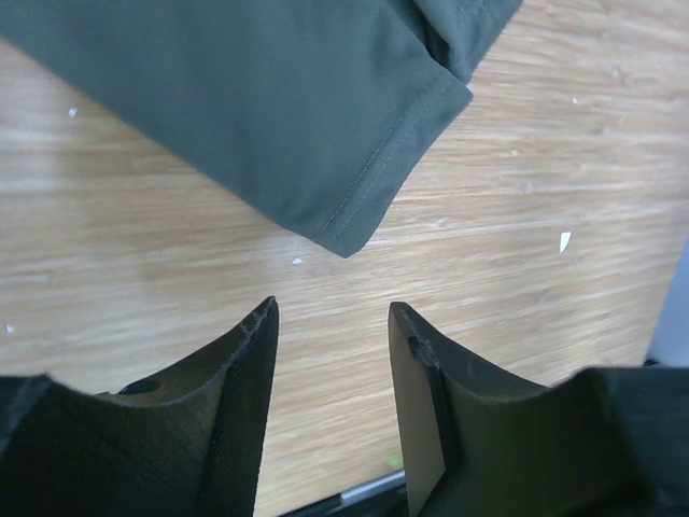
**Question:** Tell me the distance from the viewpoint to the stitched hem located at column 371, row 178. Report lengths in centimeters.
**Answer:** 19.2

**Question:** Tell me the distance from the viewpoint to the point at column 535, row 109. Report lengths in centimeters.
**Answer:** 23.0

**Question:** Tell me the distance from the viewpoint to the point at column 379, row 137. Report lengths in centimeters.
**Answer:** 18.9

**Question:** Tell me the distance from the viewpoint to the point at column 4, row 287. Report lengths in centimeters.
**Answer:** 14.8

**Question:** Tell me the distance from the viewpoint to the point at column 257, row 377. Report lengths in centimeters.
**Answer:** 11.6

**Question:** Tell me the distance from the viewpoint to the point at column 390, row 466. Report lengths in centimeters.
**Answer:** 27.6

